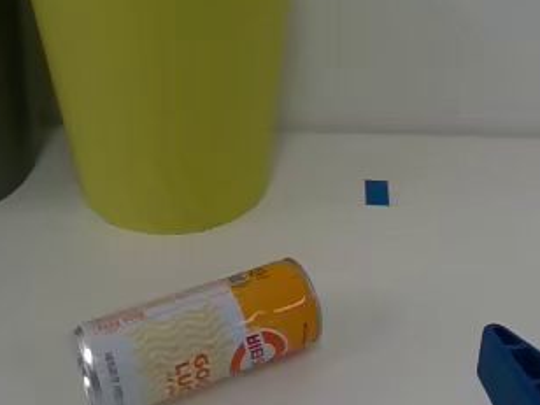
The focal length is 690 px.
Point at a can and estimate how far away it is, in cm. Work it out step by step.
Position in the image: (200, 341)
Edge pixels: (83, 378), (318, 300)
Span in pixels = √((318 - 83)² + (378 - 300)²) = 248 px
Real span ≈ 13.5 cm
Depth = focal length × real span / span in pixels = 690 × 13.5 / 248 = 37.6 cm
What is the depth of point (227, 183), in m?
0.52
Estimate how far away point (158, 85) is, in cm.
45.0
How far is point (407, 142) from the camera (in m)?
0.64
